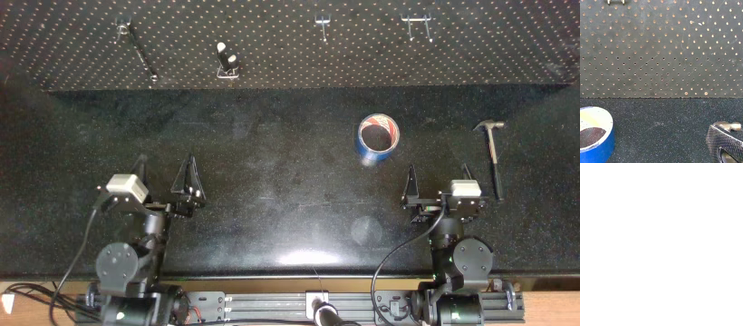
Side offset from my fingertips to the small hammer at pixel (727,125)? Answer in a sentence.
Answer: The lateral shift required before the jaws line up with the small hammer at pixel (727,125) is 16.1 cm to the right.
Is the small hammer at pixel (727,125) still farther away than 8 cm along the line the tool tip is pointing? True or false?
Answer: true
